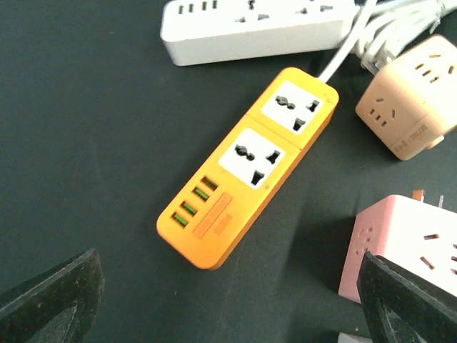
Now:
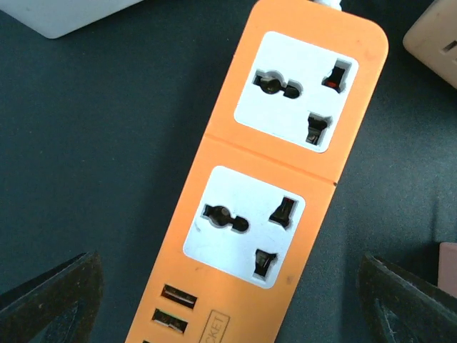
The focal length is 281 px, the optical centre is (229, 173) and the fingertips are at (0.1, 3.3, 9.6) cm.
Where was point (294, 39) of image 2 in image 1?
[297, 86]
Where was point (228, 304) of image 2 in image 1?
[233, 191]
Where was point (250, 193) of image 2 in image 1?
[259, 143]
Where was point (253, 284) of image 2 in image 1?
[248, 186]
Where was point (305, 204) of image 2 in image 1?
[284, 154]
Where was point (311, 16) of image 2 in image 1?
[307, 80]
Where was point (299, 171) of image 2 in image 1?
[285, 140]
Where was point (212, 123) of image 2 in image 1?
[251, 110]
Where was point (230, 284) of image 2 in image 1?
[237, 182]
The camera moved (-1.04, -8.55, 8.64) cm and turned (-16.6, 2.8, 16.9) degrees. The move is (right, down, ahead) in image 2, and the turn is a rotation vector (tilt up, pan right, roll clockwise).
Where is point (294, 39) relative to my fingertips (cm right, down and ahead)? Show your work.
Match in image 1: (297, 86)
Lens distortion: small
Without the rotation = (297, 86) rotated by (16.6, -2.8, -16.9) degrees = (247, -30)
Parallax in y = -30 - 39 = -69 px
Pixels from centre = -30 - 173 = -203 px
Depth = (focal length * move down - pixels from centre * move ahead) / parallax = (281 * (-8.55) - (-203) * 8.64) / (-69) = (-2402.55 - (-1753.92)) / (-69) = -648.63 / (-69) = 9.4 cm
Right of the camera = (x - centre x) * depth / focal length = (294 - 229) * 9.4 / 281 = 2.2 cm
Down from the camera = (y - centre y) * depth / focal length = (39 - 173) * 9.4 / 281 = -4.5 cm
From the fingertips = (right, down, depth) - fingertips = (2.2, -4.5, 9.4) - (0.1, 3.3, 9.6) = (2.1, -7.8, -0.2) cm
Between the fingers? no
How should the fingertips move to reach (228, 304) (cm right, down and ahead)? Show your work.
Match in image 1: (233, 191)
Lens distortion: small
Without the rotation = (233, 191) rotated by (16.6, -2.8, -16.9) degrees = (212, 110)
Parallax in y = 110 - 304 = -194 px
Pixels from centre = 110 - 173 = -63 px
Depth = (focal length * move down - pixels from centre * move ahead) / parallax = (281 * (-8.55) - (-63) * 8.64) / (-194) = (-2402.55 - (-544.32)) / (-194) = -1858.23 / (-194) = 9.6 cm
Right of the camera = (x - centre x) * depth / focal length = (228 - 229) * 9.6 / 281 = 0.0 cm
Down from the camera = (y - centre y) * depth / focal length = (304 - 173) * 9.6 / 281 = 4.5 cm
From the fingertips = (right, down, depth) - fingertips = (0.0, 4.5, 9.6) - (0.1, 3.3, 9.6) = (-0.1, 1.2, 0.0) cm
Between the fingers? maybe
